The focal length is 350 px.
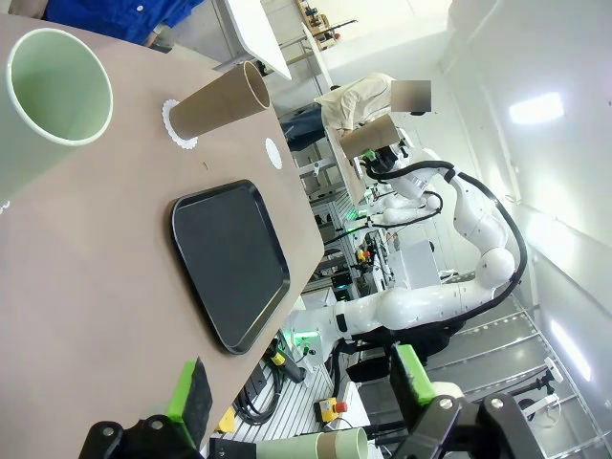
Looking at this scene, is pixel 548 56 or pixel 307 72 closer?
pixel 548 56

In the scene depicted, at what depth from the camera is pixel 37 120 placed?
204 mm

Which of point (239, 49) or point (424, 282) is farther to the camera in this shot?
point (424, 282)

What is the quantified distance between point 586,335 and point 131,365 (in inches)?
160.64

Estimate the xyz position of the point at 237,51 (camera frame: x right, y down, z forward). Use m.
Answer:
(-0.286, -0.773, 1.323)

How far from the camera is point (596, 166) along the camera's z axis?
2.088 m

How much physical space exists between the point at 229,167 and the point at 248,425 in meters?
0.575

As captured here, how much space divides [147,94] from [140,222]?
22.4cm

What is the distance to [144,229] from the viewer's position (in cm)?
41.6

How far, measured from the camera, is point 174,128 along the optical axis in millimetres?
534

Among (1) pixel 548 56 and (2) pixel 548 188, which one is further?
(2) pixel 548 188

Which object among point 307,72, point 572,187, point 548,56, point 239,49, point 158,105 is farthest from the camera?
point 307,72

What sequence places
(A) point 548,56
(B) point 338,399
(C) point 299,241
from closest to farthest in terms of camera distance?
(C) point 299,241
(B) point 338,399
(A) point 548,56

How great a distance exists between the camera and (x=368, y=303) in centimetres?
103.1

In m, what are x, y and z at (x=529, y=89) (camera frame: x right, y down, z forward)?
(2.219, -1.414, 2.714)

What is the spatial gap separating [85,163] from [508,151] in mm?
4392

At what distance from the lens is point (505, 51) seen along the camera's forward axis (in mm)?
2846

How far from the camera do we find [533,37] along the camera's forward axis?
2.280 m

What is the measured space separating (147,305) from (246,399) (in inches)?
17.58

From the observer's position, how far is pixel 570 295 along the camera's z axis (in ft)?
9.847

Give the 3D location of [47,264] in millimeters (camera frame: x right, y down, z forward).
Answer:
(-245, 30, 265)

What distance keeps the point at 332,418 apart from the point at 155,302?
34.03 inches

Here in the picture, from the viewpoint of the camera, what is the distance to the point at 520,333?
12.082 feet
